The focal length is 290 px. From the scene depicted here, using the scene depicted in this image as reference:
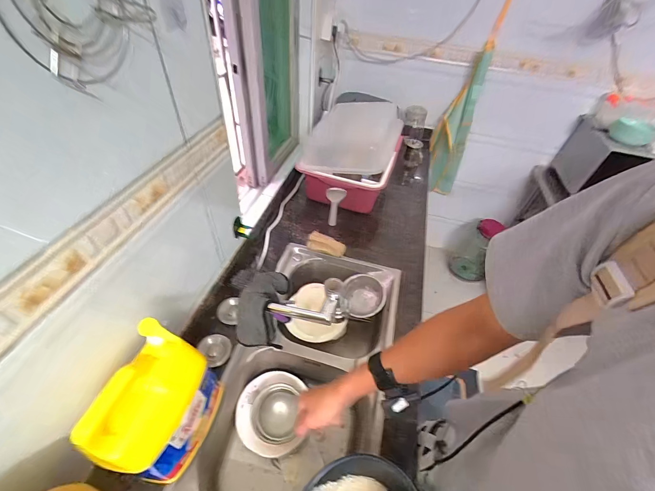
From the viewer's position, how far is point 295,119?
4.803 ft

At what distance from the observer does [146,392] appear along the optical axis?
1.518ft

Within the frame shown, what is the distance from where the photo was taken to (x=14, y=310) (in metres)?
0.36

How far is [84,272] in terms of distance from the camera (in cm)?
43.4

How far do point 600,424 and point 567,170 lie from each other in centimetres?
179.9

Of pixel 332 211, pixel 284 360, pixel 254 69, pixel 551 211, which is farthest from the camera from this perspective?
pixel 332 211

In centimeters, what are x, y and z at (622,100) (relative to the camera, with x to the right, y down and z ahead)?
(143.0, -70.5, 141.3)

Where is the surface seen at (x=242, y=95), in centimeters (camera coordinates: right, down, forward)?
(-30.3, -53.2, 103.3)

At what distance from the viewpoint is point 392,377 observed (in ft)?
1.62

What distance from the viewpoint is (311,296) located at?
0.98 meters

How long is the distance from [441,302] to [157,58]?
7.122ft

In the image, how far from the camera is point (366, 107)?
1.50 m

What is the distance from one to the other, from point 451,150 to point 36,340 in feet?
7.08

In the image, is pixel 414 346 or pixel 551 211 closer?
pixel 551 211

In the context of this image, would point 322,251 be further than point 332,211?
No

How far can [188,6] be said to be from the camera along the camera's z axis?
48.0 centimetres

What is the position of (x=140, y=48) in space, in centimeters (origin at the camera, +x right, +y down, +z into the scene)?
(-27.1, -28.6, 42.3)

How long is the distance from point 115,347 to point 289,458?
55.9cm

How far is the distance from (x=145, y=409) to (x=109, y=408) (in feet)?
0.18

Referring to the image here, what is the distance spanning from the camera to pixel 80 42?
0.34 m

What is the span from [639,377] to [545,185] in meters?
2.28

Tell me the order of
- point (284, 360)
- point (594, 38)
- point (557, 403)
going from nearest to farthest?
point (557, 403) → point (284, 360) → point (594, 38)
